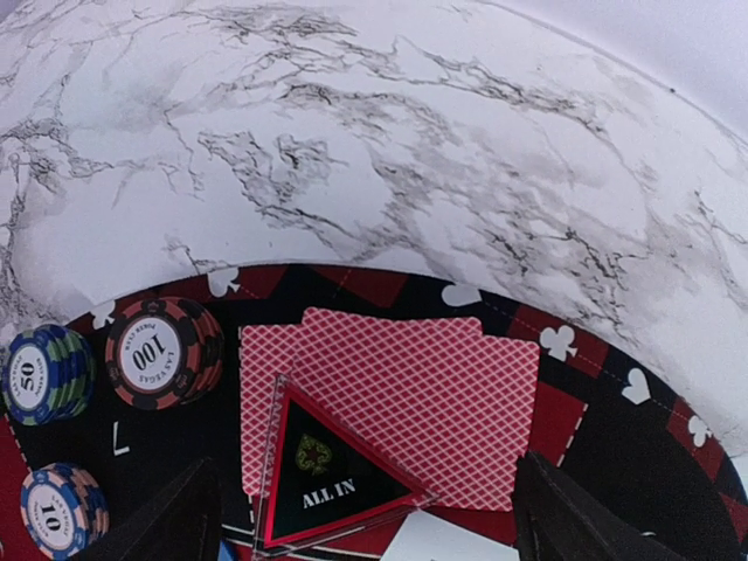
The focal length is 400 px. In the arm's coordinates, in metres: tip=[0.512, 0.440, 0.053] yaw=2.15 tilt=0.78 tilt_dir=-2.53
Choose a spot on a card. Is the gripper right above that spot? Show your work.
Card: at (427, 538)
Going straight down, the gripper lands at: (371, 464)
Error right in the image ≈ 0.019 m
Error up in the image ≈ -0.029 m
Image right, in the arm's axes = (cos(yaw), sin(yaw)) = (cos(2.15), sin(2.15)) = (-0.547, 0.837)
Image up, in the arm's axes = (-sin(yaw), cos(yaw)) = (-0.837, -0.547)
Move = error right × image right + error up × image up = 0.019 × (-0.547, 0.837) + (-0.029) × (-0.837, -0.547) = (0.014, 0.032) m
Goal = tip + move = (0.512, 0.440) + (0.014, 0.032) = (0.526, 0.472) m
Length of the move = √(0.014² + 0.032²) = 0.035 m
Lined up (within 0.02 m)? 0.035 ≥ 0.02, so no
